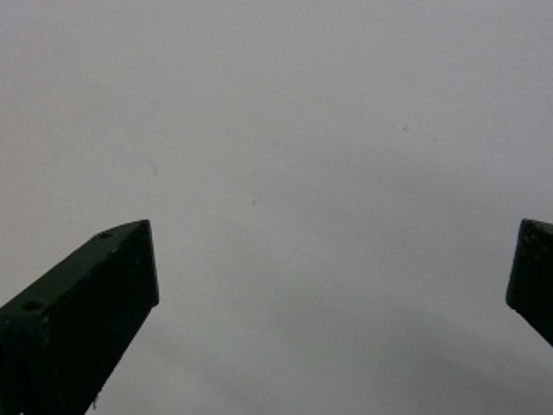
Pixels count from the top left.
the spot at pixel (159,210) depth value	6.1 in.
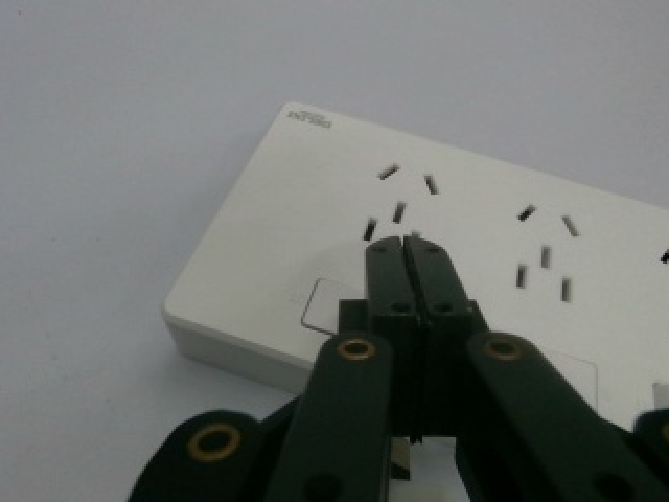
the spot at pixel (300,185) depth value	5.3 in.
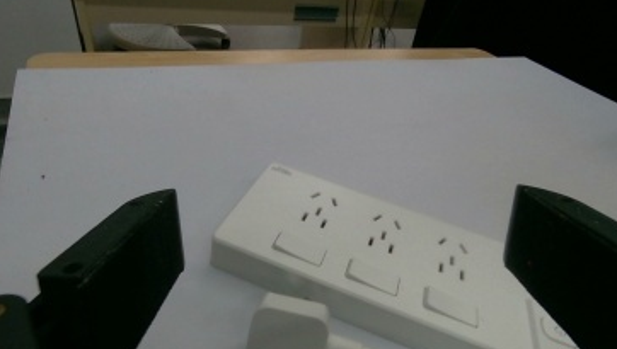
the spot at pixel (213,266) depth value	8.6 in.
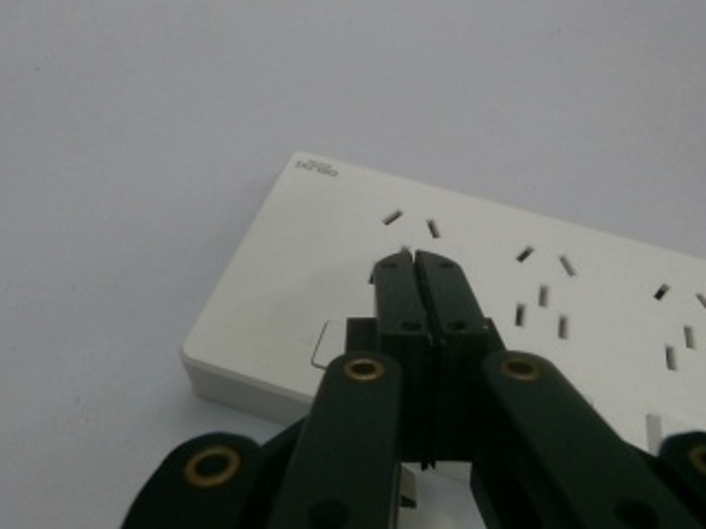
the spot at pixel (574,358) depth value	5.1 in.
